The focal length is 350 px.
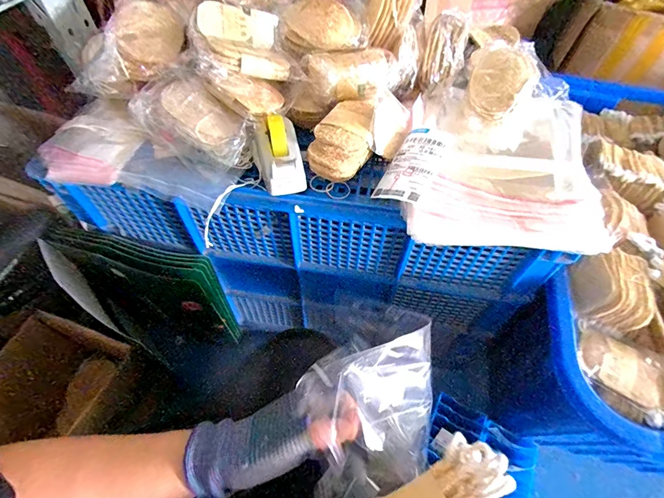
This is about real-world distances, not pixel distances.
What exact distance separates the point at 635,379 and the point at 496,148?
0.366 metres

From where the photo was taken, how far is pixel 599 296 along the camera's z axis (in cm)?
48.8

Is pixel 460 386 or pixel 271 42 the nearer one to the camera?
pixel 271 42

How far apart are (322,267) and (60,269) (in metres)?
0.465

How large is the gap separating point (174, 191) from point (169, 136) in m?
0.078

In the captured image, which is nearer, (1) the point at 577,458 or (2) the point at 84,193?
(2) the point at 84,193

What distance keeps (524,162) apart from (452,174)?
0.106 metres

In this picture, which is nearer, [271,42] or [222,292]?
[271,42]

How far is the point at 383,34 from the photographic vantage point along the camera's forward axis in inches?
21.34

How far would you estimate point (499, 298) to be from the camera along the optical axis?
0.571 metres

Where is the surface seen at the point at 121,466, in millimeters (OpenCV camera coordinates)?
(-171, 176, 282)

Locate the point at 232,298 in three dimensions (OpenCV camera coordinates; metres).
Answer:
(-0.207, 0.103, 0.724)

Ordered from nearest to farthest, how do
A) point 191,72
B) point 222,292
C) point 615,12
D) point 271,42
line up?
point 191,72 → point 271,42 → point 222,292 → point 615,12

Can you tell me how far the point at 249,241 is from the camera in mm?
554

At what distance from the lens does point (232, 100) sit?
46.3 centimetres

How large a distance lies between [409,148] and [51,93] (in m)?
0.840

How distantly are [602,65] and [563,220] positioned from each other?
1008 mm

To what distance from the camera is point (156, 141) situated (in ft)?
1.597

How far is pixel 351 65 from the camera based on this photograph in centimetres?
47.0

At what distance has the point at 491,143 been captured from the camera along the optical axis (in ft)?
1.759

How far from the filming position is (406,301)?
0.624m

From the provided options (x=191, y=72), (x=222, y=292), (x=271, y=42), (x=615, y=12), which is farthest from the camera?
(x=615, y=12)

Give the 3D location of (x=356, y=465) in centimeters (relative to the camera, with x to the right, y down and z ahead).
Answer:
(2.0, 17.6, 28.3)
